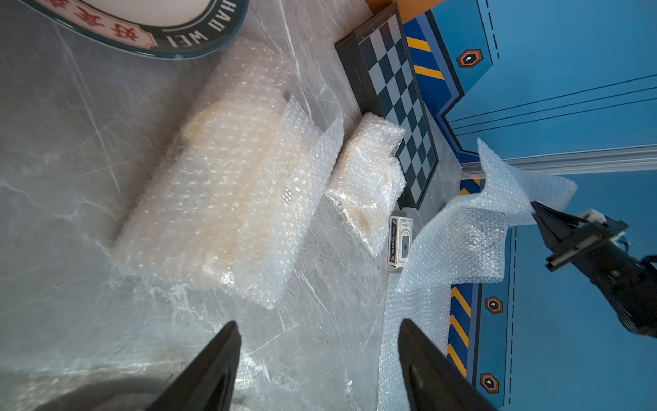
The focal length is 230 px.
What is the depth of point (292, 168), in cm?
23.3
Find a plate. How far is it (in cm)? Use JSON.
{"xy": [165, 29], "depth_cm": 18.7}
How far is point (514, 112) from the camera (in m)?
0.556
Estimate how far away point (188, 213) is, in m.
0.170
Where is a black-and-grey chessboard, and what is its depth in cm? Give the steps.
Position in the image: (375, 56)
Edge pixels: (365, 23), (417, 207)
Apparent size = sqrt((417 - 365)^2 + (207 - 23)^2) = 191 px
True size: about 30.8 cm
Depth = focal length * true size / apparent size = 230 * 30.8 / 191 = 37.1 cm
